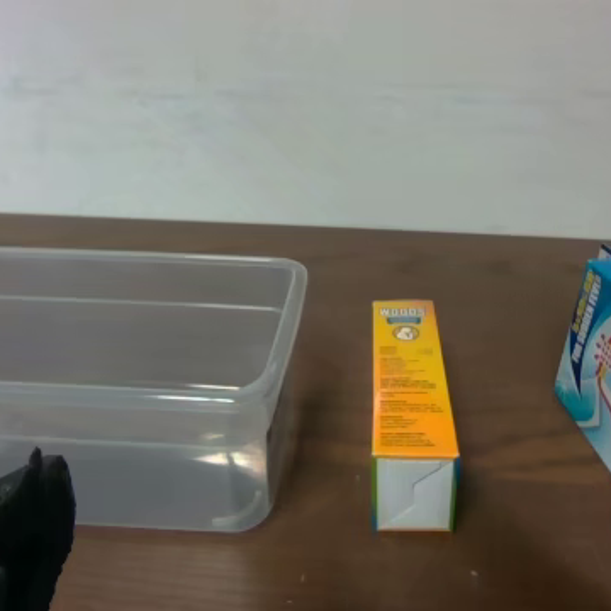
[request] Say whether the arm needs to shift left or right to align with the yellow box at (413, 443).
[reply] right
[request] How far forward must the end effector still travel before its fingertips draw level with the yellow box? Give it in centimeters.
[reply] 13.6 cm
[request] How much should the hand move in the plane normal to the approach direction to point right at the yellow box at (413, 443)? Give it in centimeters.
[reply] right: 3.2 cm; down: 9.6 cm
